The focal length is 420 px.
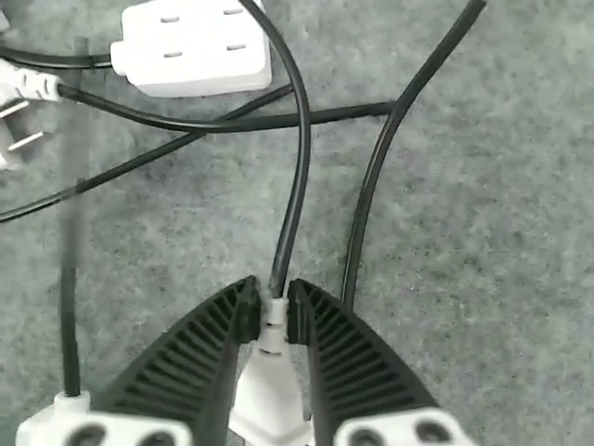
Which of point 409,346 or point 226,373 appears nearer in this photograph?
point 226,373

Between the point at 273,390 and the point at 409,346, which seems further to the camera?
the point at 409,346

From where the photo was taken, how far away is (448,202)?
0.535ft

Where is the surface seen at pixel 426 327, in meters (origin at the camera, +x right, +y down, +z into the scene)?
(0.052, 0.042, 0.164)

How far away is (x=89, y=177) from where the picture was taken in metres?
0.166

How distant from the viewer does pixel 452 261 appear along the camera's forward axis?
0.537ft

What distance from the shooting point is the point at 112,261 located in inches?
6.55

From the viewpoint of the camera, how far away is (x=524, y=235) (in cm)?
16.3

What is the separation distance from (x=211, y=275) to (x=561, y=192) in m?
0.139

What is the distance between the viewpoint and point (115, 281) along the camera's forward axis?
0.547ft

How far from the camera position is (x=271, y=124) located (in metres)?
0.162

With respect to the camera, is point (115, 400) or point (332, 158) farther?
point (332, 158)

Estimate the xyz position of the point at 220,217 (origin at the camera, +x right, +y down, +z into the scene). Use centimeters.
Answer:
(-2.8, -0.1, 16.5)

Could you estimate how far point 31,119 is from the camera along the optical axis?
16.5 centimetres

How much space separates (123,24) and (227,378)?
0.124 meters

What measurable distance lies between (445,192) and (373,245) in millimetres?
34

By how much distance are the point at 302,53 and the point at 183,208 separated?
76mm
